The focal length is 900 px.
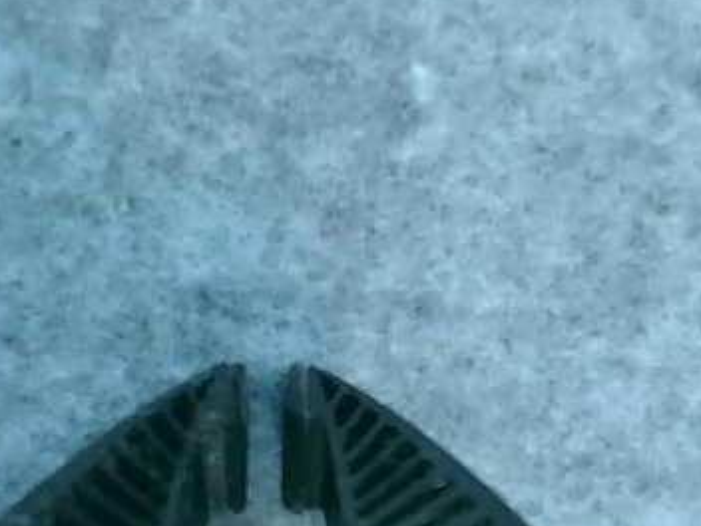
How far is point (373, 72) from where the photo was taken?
116mm

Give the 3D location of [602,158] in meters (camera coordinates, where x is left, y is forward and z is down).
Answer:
(-0.034, 0.124, -0.014)

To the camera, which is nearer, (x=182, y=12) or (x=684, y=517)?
(x=182, y=12)

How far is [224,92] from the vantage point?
11.3cm

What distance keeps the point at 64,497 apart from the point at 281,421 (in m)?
0.033

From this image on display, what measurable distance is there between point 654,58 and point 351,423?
64mm

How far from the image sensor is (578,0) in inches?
4.72

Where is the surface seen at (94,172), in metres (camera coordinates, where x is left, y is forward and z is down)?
(0.032, 0.113, -0.012)

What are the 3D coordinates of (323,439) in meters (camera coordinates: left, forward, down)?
(0.003, 0.108, 0.021)

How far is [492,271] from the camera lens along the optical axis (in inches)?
4.86

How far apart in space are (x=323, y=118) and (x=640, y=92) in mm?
44

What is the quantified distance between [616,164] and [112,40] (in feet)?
0.226

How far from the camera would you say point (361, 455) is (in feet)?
0.340

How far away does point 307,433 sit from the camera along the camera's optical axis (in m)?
0.108

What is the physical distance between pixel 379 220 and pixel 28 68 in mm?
48

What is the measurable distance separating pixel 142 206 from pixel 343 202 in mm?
26

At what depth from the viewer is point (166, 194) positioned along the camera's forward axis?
114mm

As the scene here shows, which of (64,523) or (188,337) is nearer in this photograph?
(64,523)

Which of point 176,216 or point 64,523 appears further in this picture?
point 176,216

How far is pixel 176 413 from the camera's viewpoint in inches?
4.30

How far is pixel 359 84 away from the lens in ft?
0.381
